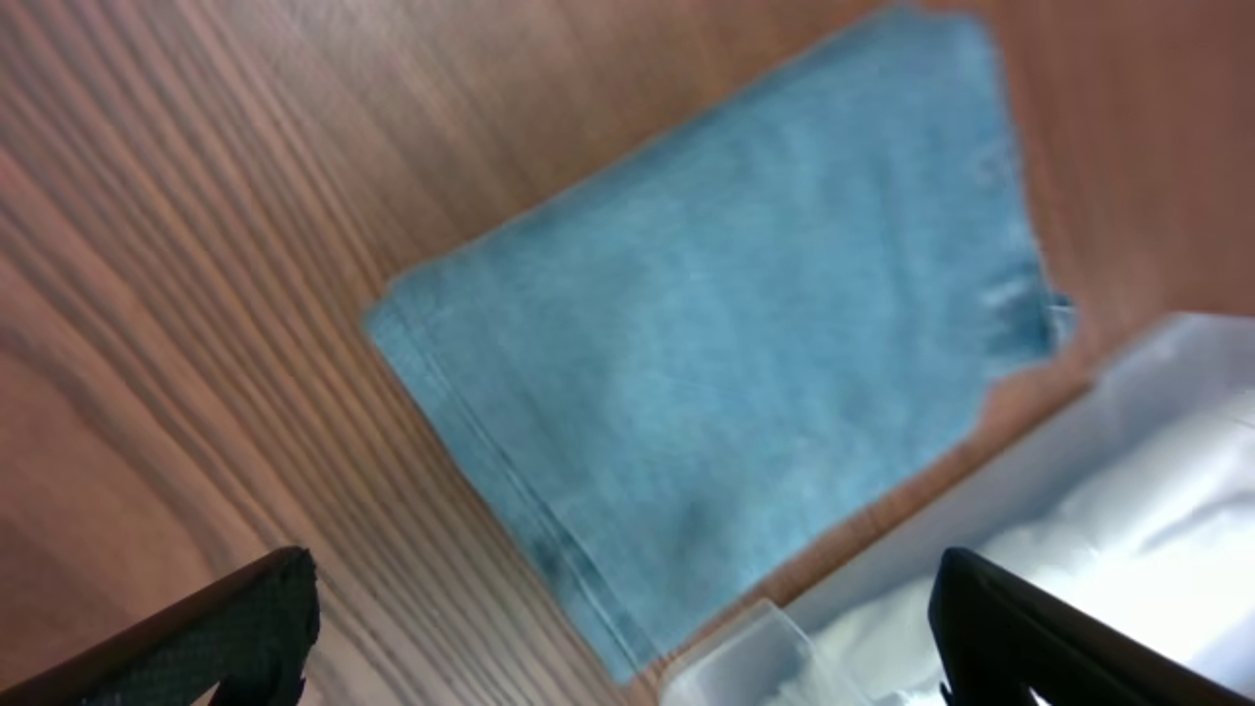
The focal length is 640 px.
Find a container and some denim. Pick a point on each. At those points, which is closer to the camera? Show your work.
Container: pixel (1187, 365), depth: about 33.9 cm
Denim: pixel (712, 346), depth: about 21.2 cm
Depths: 21.2 < 33.9
Closer to the camera: denim
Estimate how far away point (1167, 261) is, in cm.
32.0
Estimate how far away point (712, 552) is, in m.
0.244
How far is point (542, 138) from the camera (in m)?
0.217
